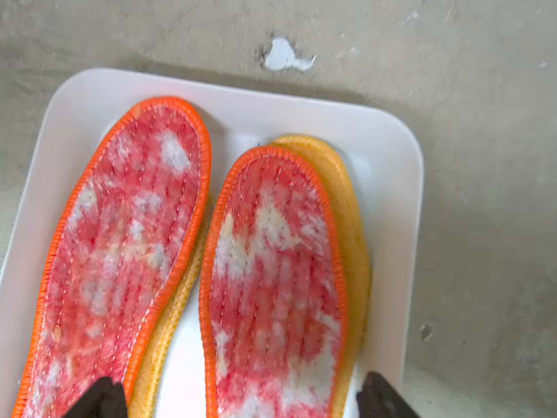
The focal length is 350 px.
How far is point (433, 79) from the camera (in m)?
0.210
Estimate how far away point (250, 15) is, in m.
0.226
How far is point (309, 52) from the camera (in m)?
0.219
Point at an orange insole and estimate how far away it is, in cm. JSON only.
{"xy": [130, 224], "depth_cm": 18.3}
